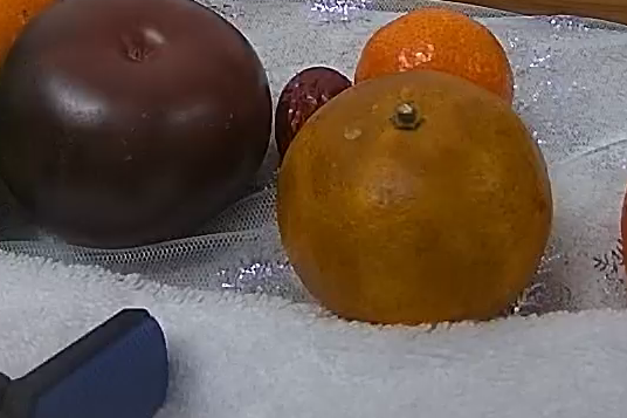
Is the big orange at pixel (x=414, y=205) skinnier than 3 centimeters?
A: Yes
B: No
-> B
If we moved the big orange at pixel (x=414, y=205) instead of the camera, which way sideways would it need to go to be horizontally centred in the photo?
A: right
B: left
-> B
